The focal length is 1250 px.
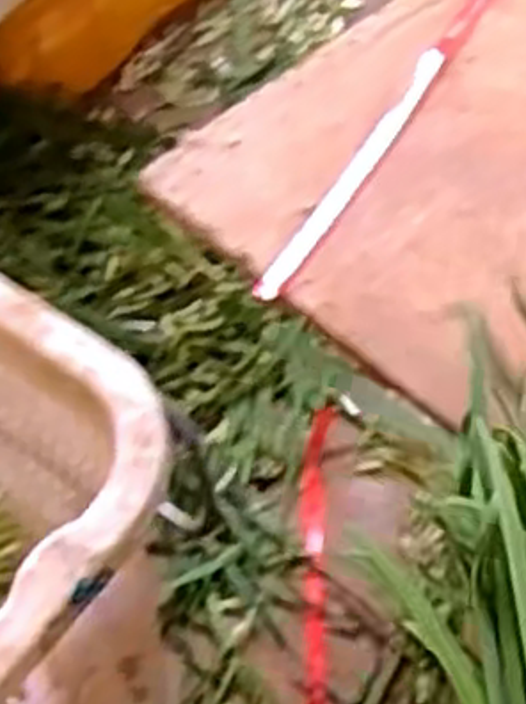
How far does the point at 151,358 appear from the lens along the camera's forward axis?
3.430 feet

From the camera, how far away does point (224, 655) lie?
926 millimetres

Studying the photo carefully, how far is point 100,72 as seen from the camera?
123.6 centimetres

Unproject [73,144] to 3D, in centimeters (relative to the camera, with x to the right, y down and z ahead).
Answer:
(-17.0, -18.7, 112.3)

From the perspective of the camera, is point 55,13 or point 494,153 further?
point 55,13

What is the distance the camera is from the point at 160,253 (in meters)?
1.07

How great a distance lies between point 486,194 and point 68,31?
61.1cm

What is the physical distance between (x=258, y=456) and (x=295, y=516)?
5.8 cm

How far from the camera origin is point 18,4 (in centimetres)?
108.8

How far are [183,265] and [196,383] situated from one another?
10.9cm

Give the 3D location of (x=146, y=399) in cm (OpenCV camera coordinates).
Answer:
(-5.7, 2.3, 62.6)

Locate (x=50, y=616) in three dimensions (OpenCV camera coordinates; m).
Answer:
(-0.092, 0.115, 0.565)

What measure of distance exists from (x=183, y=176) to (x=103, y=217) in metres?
0.40

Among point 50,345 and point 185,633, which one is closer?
point 50,345

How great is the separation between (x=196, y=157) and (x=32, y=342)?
137 mm

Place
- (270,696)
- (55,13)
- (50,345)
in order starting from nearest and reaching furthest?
(50,345) < (270,696) < (55,13)

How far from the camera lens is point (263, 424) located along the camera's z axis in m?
1.01

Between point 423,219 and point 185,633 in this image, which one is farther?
point 185,633

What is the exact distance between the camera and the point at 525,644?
0.38 meters

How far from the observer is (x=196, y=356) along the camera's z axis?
1.04 metres

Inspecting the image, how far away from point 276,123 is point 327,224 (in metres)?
0.08

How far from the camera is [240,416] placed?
3.336 ft

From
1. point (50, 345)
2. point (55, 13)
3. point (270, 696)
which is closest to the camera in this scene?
point (50, 345)
